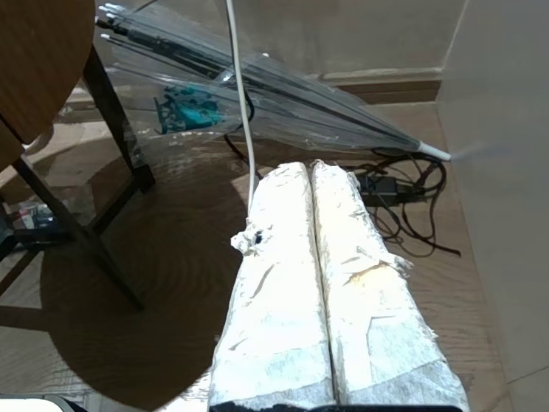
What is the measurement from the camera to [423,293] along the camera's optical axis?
0.720m

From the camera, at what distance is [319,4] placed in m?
0.732

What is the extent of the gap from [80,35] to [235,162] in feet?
1.587

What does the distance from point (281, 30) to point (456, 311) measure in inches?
20.26

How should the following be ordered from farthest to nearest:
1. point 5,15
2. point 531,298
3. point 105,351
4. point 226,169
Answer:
1. point 226,169
2. point 105,351
3. point 531,298
4. point 5,15

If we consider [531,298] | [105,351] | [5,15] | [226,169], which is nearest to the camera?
[5,15]

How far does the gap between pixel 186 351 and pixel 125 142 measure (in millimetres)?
324

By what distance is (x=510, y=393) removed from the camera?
63.0cm

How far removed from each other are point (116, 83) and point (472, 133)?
1.830 ft

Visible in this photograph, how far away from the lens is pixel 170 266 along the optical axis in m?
0.760

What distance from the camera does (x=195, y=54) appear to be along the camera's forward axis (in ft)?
2.370

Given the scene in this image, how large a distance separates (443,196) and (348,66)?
11.13 inches

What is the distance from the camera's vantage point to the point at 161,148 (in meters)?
0.784

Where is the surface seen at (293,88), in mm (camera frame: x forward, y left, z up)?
(779, -30, 190)

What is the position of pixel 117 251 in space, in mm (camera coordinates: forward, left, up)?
(776, 259, -75)

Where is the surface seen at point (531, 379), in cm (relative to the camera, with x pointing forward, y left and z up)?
(57.5, -31.1, -21.0)

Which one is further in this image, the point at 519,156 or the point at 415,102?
the point at 415,102

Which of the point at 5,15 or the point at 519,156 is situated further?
the point at 519,156

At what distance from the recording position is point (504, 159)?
627mm

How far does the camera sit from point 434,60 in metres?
0.845

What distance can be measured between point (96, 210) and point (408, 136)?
0.556 metres

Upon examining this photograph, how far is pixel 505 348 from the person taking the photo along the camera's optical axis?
2.105 feet

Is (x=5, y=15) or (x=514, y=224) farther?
(x=514, y=224)
